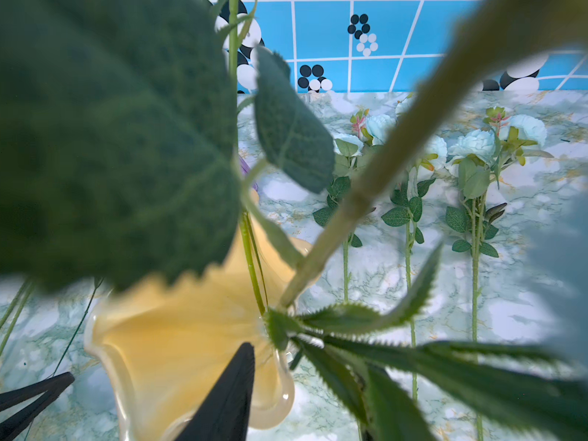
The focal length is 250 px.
Of the two, point <543, 310> and point <365, 79>, the one nearest the camera is point <543, 310>.
From the look of it, point <551, 107> is 45.5cm from the camera.
The estimated depth of point <452, 195> from the camera is 40.3cm.
The depth of point <499, 107> is 46.8cm.
Along the camera's viewing axis, point <442, 383> is 6.6cm out.
Point <452, 426> is at a depth of 28.1cm.
